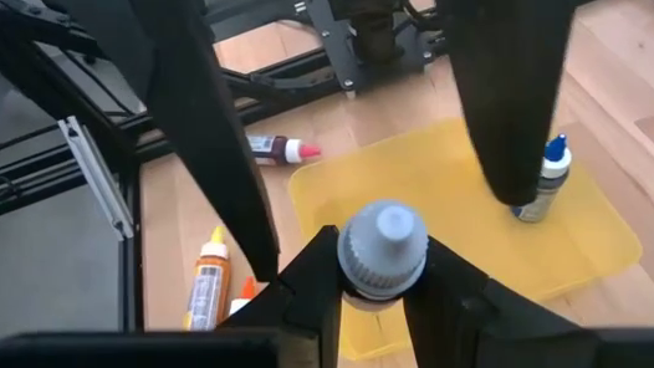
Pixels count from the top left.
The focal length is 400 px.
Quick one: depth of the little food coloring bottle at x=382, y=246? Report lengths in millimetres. 72 mm.
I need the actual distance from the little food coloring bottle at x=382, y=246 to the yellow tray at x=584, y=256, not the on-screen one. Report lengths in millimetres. 379 mm.
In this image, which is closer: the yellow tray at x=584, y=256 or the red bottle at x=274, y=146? The yellow tray.
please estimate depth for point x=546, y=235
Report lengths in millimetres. 386 mm.
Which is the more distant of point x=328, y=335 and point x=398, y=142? Point x=398, y=142.
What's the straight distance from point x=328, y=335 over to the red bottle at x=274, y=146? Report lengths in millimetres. 412 mm.
